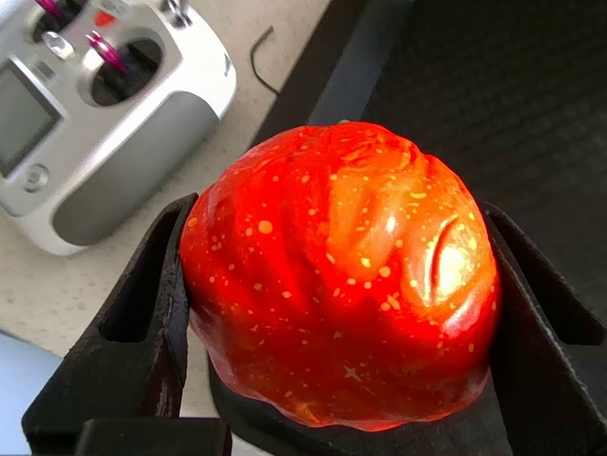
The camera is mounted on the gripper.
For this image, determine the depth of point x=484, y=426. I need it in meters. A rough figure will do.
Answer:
approximately 0.18 m
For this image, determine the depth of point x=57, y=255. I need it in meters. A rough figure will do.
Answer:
approximately 0.26 m
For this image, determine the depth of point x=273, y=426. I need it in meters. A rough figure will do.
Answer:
approximately 0.19 m
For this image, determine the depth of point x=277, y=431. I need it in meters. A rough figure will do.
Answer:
approximately 0.19 m
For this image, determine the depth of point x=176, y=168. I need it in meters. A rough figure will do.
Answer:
approximately 0.28 m
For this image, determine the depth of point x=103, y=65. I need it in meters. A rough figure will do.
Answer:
approximately 0.26 m
